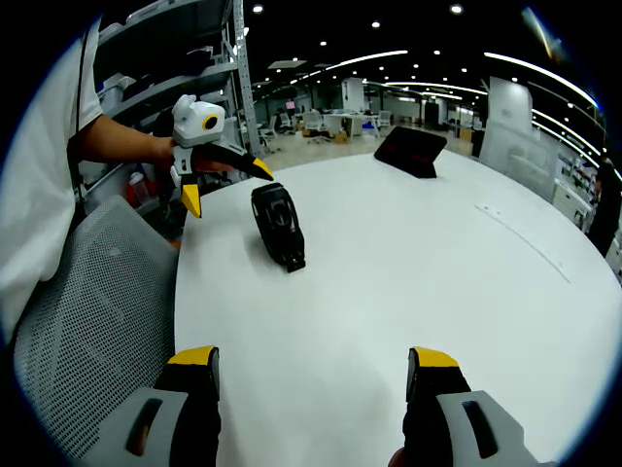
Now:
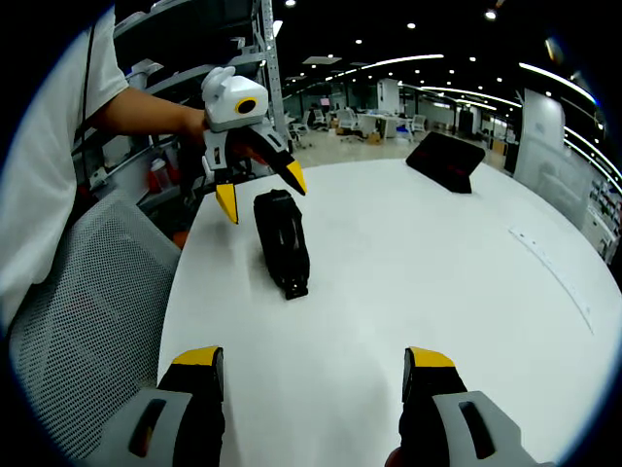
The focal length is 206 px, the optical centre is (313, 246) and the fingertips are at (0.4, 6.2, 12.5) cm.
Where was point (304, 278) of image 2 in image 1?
[301, 253]
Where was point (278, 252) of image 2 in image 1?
[277, 233]
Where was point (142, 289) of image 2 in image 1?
[145, 290]
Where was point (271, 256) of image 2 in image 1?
[271, 238]
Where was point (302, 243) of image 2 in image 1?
[297, 224]
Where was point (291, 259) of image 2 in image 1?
[288, 238]
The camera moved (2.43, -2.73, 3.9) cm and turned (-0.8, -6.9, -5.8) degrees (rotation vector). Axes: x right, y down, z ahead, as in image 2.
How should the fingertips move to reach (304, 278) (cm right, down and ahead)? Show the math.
In image 1: (301, 253)
Lens distortion: small
With the camera's turn undone = (301, 253) rotated by (0.8, 6.9, 5.8) degrees = (325, 250)
Parallax in y = 250 − 278 = -28 px
Pixels from centre = 250 − 246 = 4 px
Depth = (focal length × move down − pixels from centre × move ahead) ÷ parallax = (206 × (-2.73) − 4 × 3.9) ÷ (-28) = (-562.38 − 15.6) ÷ (-28) = -577.98 ÷ (-28) = 20.6 cm
Right of the camera = (x − centre x) × depth ÷ focal length = (304 − 313) × 20.6 ÷ 206 = -0.9 cm
Down from the camera = (y − centre y) × depth ÷ focal length = (278 − 246) × 20.6 ÷ 206 = 3.2 cm
From the fingertips = (right, down, depth) − fingertips = (-0.9, 3.2, 20.6) − (0.4, 6.2, 12.5) = (-1.3, -3.0, 8.1) cm
Is that point where the fingertips would close? no
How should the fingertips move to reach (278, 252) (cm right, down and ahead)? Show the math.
In image 1: (277, 233)
Lens distortion: small
With the camera's turn undone = (277, 233) rotated by (0.8, 6.9, 5.8) degrees = (304, 228)
Parallax in x = 304 − 278 = 26 px
Pixels from centre = 304 − 313 = -9 px
Depth = (focal length × move right − pixels from centre × move ahead) ÷ parallax = (206 × 2.43 − (-9) × 3.9) ÷ 26 = (500.58 − (-35.1)) ÷ 26 = 535.68 ÷ 26 = 20.6 cm
Right of the camera = (x − centre x) × depth ÷ focal length = (278 − 313) × 20.6 ÷ 206 = -3.5 cm
Down from the camera = (y − centre y) × depth ÷ focal length = (252 − 246) × 20.6 ÷ 206 = 0.6 cm
From the fingertips = (right, down, depth) − fingertips = (-3.5, 0.6, 20.6) − (0.4, 6.2, 12.5) = (-3.9, -5.6, 8.1) cm
Is that point where the fingertips would close? no
